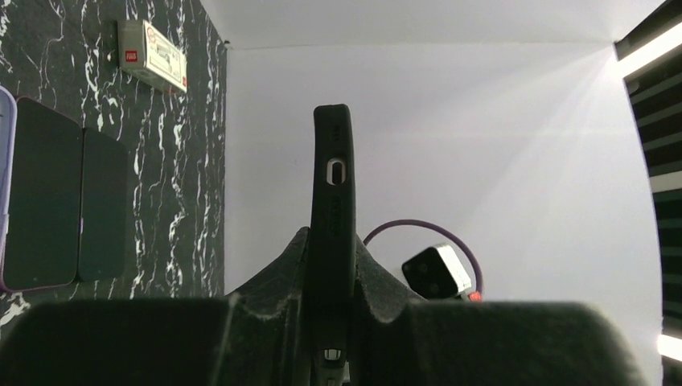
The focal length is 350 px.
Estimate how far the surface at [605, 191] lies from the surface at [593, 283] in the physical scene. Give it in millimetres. 210 millimetres
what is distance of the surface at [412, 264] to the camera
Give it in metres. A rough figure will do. 0.29 metres
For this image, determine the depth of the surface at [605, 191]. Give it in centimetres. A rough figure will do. 79 centimetres
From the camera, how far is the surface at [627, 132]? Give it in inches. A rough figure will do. 32 inches
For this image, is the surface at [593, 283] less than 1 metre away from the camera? yep
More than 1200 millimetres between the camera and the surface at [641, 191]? nope
